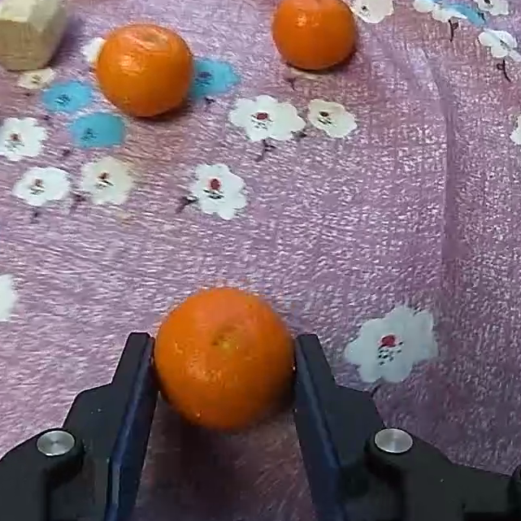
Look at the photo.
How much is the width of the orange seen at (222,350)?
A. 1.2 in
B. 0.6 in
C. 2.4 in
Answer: A.
